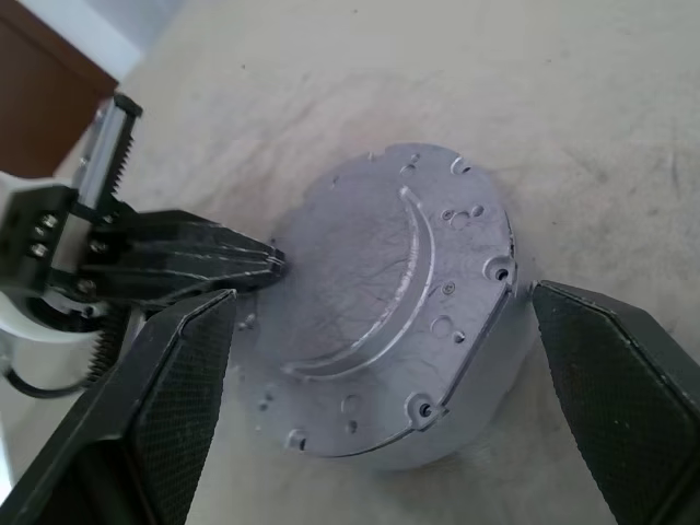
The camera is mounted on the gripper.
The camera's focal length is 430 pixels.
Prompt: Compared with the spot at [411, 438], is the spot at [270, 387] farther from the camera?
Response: Yes.

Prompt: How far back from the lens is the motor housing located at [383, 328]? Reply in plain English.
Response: The motor housing located at [383, 328] appears at a camera distance of 4 inches.

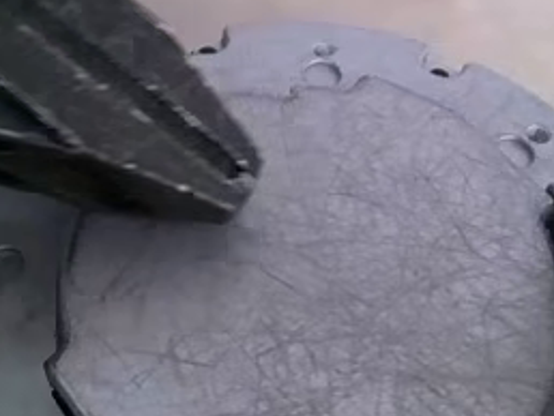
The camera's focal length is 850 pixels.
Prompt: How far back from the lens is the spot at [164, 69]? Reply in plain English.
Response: The spot at [164, 69] appears at a camera distance of 3 inches.

